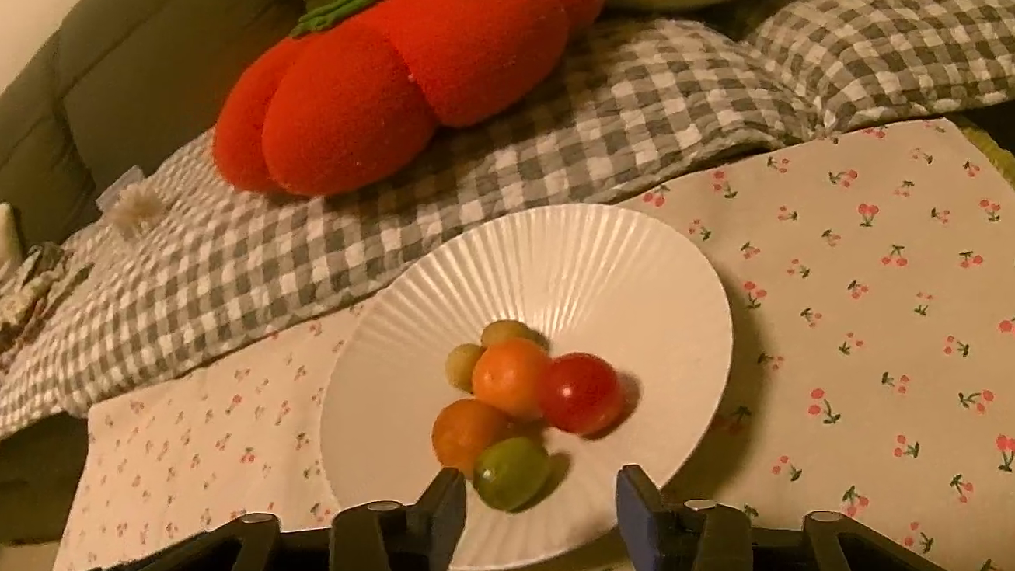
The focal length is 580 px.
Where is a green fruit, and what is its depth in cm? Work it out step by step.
Pixel: (508, 475)
Opposite edges: (482, 500), (537, 445)
Size in the image = √((537 − 482)² + (500 − 445)²) = 78 px
Real size ≈ 3.2 cm
Depth = focal length × real size ÷ size in the image = 580 × 3.2 ÷ 78 = 23.8 cm
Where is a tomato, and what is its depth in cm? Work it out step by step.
Pixel: (581, 391)
Opposite edges: (540, 383), (624, 404)
Size in the image = √((624 − 540)² + (404 − 383)²) = 87 px
Real size ≈ 3.7 cm
Depth = focal length × real size ÷ size in the image = 580 × 3.7 ÷ 87 = 24.7 cm
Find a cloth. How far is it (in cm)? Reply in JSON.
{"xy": [931, 377], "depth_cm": 21.9}
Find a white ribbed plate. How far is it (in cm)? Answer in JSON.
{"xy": [608, 283], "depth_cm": 30.3}
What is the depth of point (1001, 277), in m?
0.224
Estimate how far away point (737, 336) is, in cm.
27.9
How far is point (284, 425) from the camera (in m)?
0.353
